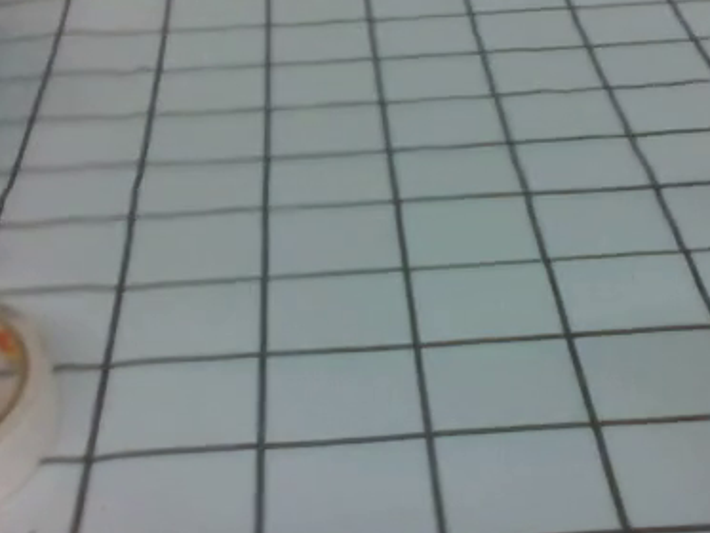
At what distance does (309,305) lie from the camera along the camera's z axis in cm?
34.7

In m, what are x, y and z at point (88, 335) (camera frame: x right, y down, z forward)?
(-0.077, 0.020, 0.338)

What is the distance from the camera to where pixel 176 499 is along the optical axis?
0.289 meters

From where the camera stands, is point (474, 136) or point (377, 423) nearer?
point (377, 423)

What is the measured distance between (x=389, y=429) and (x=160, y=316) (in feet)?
0.270

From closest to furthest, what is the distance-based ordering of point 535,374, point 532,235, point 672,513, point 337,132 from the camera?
point 672,513 < point 535,374 < point 532,235 < point 337,132

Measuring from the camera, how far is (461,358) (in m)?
0.327

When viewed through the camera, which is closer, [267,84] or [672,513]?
[672,513]

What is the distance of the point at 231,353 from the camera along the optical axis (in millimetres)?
331

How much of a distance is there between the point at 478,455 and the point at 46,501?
109 mm

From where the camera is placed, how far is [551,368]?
323 mm

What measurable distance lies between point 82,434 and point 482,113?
20.2 centimetres

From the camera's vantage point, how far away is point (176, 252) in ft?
1.211

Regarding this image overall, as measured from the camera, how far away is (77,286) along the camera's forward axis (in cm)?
35.6

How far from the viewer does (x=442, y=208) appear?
386mm

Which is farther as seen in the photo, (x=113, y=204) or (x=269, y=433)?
(x=113, y=204)

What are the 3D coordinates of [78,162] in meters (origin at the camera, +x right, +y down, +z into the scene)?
(-0.097, -0.036, 0.410)

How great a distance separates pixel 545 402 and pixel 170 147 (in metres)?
0.177

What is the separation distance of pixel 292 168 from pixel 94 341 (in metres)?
0.104

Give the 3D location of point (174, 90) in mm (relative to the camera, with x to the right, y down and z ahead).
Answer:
(-69, -68, 449)

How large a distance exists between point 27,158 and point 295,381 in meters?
0.151

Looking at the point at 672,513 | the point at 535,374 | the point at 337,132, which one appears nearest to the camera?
the point at 672,513

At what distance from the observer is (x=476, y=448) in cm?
30.0
